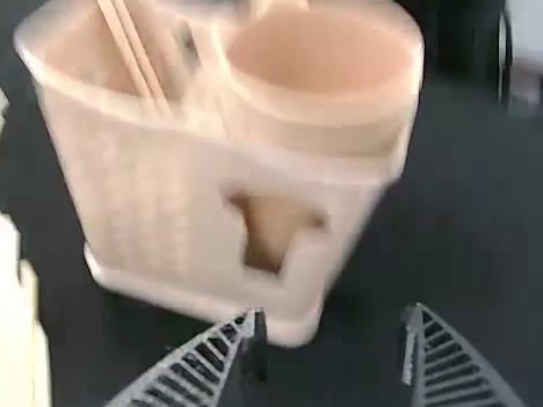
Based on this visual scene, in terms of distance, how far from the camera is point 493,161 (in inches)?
15.79

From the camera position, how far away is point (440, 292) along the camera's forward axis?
330 millimetres

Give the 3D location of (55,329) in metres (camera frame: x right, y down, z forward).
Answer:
(-0.117, 0.069, 0.290)

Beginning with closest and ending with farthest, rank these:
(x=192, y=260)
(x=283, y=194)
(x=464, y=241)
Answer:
(x=283, y=194)
(x=192, y=260)
(x=464, y=241)

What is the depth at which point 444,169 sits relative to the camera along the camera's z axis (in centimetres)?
39.1

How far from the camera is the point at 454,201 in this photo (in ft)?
1.229

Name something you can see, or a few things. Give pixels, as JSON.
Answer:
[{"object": "basket", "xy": [154, 209]}, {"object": "paper cups", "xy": [324, 64]}]

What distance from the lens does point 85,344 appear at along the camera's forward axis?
0.942ft

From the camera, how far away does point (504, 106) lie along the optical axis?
0.439 metres

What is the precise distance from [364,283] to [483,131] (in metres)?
0.179

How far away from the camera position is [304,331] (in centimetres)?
30.3

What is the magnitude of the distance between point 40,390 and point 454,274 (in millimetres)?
251

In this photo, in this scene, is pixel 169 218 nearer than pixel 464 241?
Yes

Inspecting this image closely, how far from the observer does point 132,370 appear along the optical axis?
282 millimetres

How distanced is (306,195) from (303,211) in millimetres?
11

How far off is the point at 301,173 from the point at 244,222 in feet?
0.155

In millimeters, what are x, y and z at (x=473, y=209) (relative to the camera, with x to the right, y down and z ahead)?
(145, 4, 373)

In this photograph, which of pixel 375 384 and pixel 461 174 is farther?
pixel 461 174
